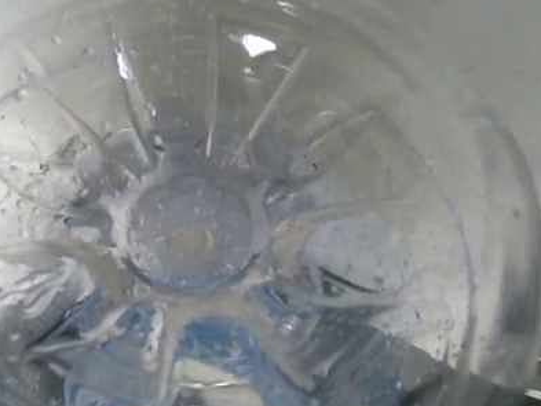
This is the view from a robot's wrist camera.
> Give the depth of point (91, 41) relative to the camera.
0.104 m
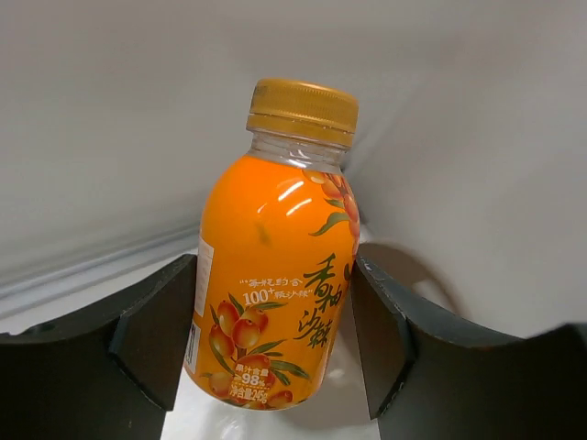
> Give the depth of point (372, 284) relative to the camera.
0.110 m
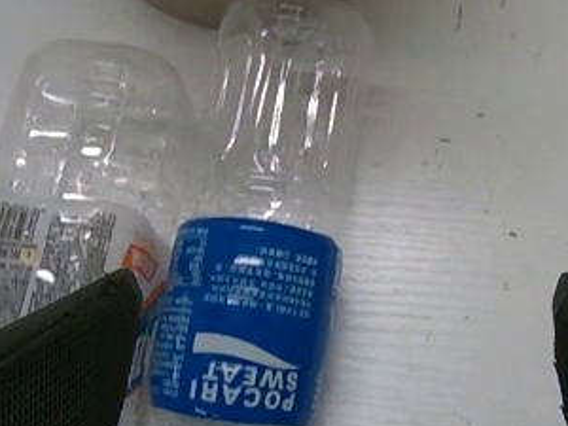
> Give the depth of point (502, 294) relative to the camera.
0.311 m
